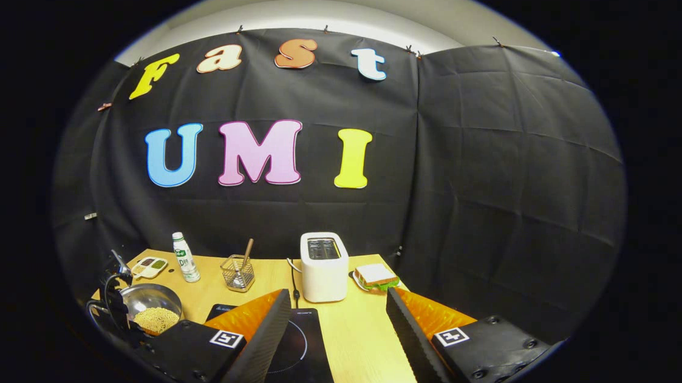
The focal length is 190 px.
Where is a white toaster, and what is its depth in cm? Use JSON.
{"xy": [322, 249], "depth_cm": 54.6}
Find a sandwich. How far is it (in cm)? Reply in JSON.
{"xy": [376, 278], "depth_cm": 54.4}
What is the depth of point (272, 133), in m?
0.77
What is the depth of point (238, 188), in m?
0.79
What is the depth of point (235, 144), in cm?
73.1
